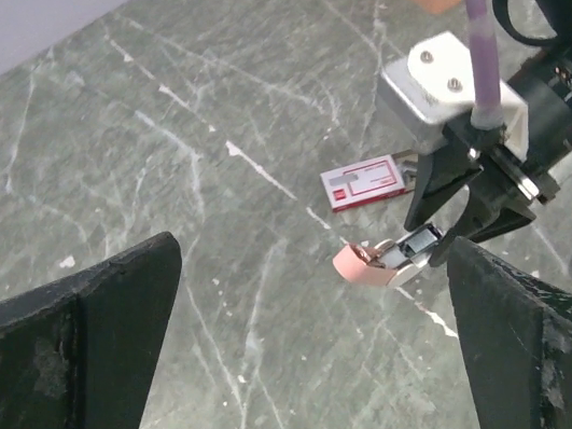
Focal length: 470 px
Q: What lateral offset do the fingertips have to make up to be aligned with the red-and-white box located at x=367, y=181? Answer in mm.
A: right by 38
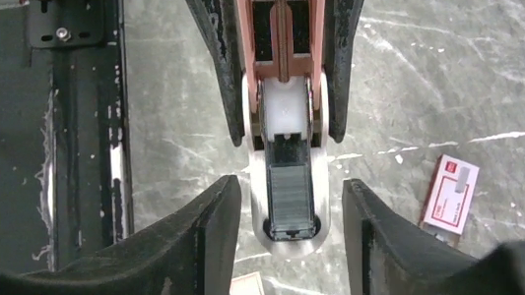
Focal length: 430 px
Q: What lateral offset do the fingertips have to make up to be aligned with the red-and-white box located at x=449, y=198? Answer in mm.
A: right by 139
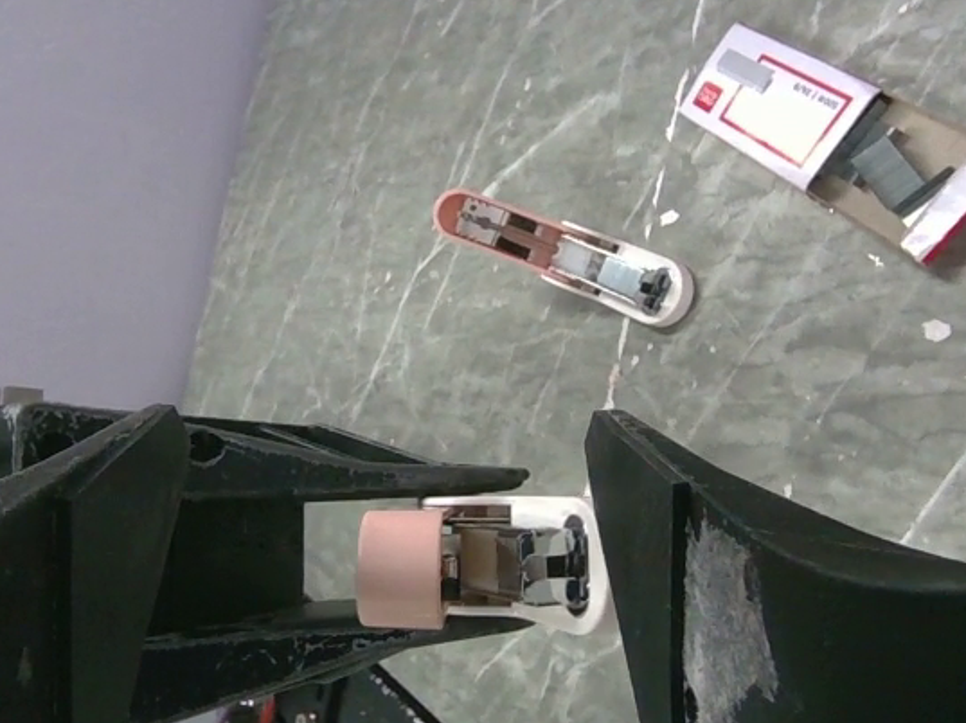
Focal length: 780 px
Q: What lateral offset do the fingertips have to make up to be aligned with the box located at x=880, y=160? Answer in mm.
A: right by 155
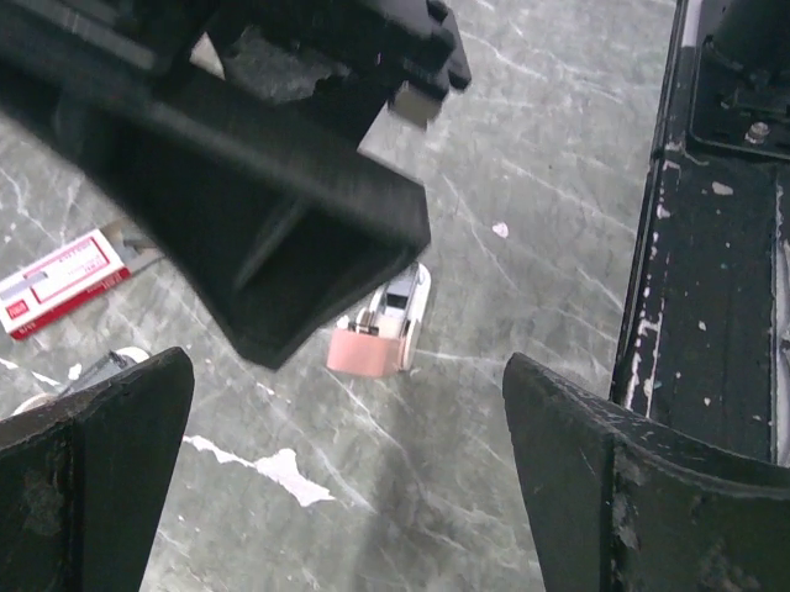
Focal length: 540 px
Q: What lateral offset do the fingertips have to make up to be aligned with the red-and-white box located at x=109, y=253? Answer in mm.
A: left by 143
